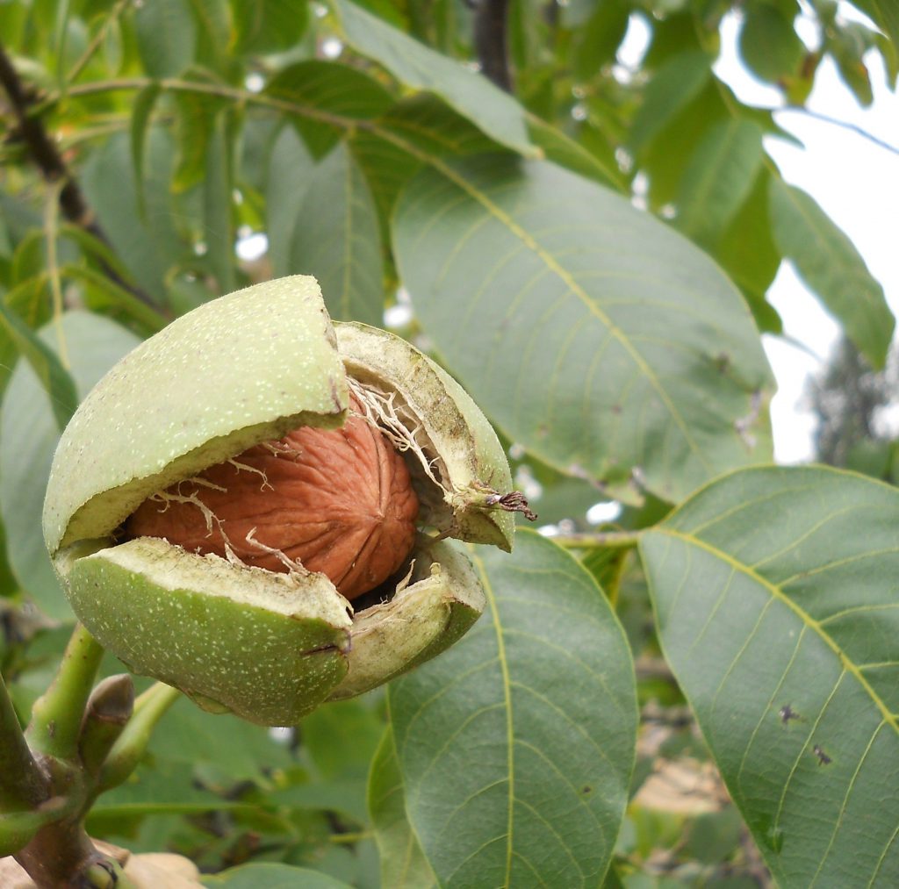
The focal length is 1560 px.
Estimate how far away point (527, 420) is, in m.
0.259
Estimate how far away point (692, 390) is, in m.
0.259
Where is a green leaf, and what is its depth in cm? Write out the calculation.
Position in the image: (583, 324)
Endpoints: (407, 186), (755, 461)
Size in pixels = √((755 - 407)² + (461 - 186)²) = 444 px
Real size ≈ 7.5 cm
Distance from the camera = focal length × real size / size in pixels = 1560 × 7.5 / 444 = 26.4 cm
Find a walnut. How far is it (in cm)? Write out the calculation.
Position in the image: (298, 506)
Endpoints: (128, 519), (417, 501)
Size in pixels = √((417 - 128)² + (519 - 501)²) = 290 px
Real size ≈ 3.5 cm
Distance from the camera = focal length × real size / size in pixels = 1560 × 3.5 / 290 = 18.8 cm
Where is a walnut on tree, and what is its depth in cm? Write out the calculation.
Position in the image: (253, 548)
Endpoints: (44, 519), (515, 494)
Size in pixels = √((515 - 44)² + (519 - 494)²) = 472 px
Real size ≈ 5.4 cm
Distance from the camera = focal length × real size / size in pixels = 1560 × 5.4 / 472 = 17.8 cm
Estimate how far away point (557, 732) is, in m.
0.209
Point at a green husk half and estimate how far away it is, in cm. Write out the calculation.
Position in the image: (194, 402)
Endpoints: (43, 518), (327, 312)
Size in pixels = √((327 - 43)² + (518 - 312)²) = 351 px
Real size ≈ 3.9 cm
Distance from the camera = focal length × real size / size in pixels = 1560 × 3.9 / 351 = 17.3 cm
